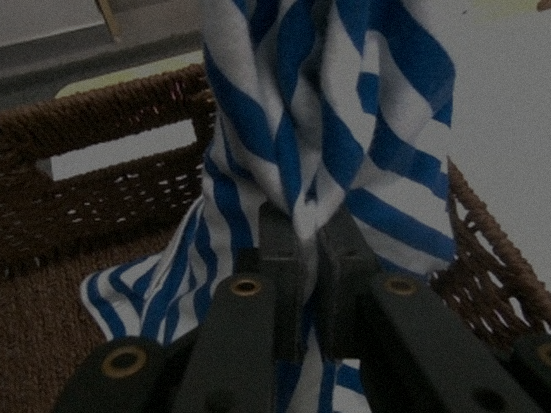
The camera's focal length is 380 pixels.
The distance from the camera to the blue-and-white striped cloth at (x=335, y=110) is 8.4 cm.
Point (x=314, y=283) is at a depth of 9.3 cm.
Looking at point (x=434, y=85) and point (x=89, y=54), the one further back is point (x=89, y=54).
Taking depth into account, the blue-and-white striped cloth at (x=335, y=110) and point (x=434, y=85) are 2.4 cm apart.
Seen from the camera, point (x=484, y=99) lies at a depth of 33.3 cm.
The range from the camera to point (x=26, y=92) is 114.9 cm.
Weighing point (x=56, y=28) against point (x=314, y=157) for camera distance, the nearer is point (x=314, y=157).
